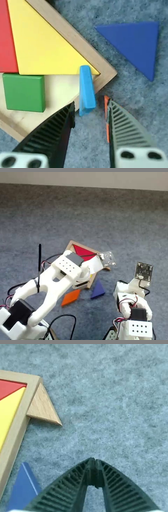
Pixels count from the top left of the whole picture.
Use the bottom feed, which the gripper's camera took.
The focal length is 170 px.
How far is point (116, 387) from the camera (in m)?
0.161
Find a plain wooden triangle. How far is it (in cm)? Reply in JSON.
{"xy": [43, 407], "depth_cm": 15.5}
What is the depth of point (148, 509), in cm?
8.1
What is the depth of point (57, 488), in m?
0.092
